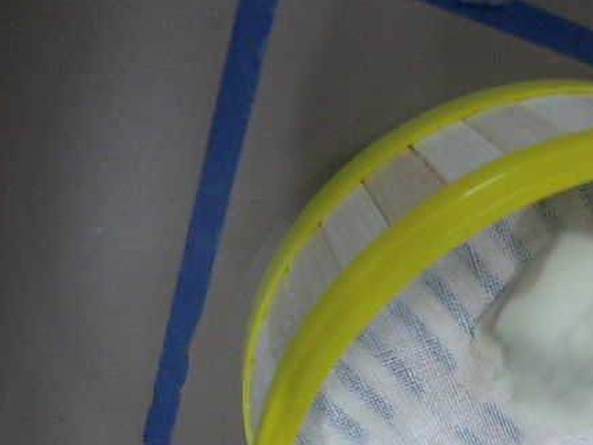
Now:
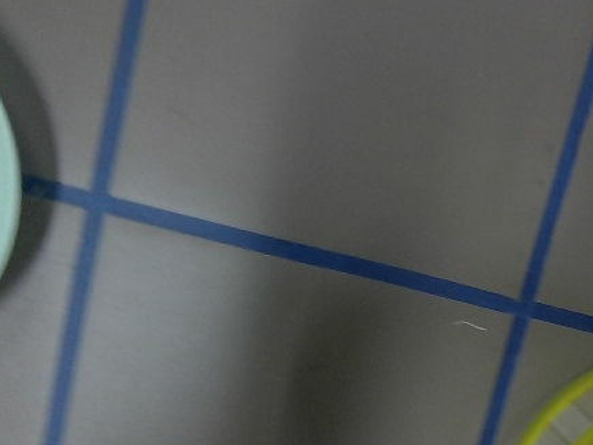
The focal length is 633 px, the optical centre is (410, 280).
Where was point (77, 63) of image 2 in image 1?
out of view
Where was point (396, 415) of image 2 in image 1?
out of view
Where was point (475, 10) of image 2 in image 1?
out of view
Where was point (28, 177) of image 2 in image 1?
out of view
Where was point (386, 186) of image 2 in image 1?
out of view
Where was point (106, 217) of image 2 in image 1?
out of view
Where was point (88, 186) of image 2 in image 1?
out of view
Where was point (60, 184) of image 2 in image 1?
out of view
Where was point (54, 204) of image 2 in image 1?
out of view
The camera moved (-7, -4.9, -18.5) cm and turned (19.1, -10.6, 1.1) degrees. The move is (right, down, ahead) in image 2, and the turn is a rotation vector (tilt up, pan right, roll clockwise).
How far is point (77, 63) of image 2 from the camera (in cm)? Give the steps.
Same point in image 1: out of view, so can't triangulate
Estimated depth ~ 32.4 cm
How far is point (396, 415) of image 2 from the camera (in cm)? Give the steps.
Same point in image 1: out of view, so can't triangulate
Estimated depth ~ 37.6 cm
